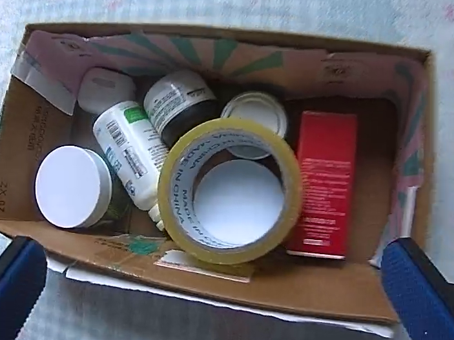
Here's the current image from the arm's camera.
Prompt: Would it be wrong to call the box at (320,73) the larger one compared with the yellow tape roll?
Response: No.

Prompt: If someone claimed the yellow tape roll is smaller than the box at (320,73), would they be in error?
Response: No.

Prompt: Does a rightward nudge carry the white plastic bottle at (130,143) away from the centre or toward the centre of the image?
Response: Toward the centre.

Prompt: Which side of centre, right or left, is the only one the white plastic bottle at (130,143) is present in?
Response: Left.

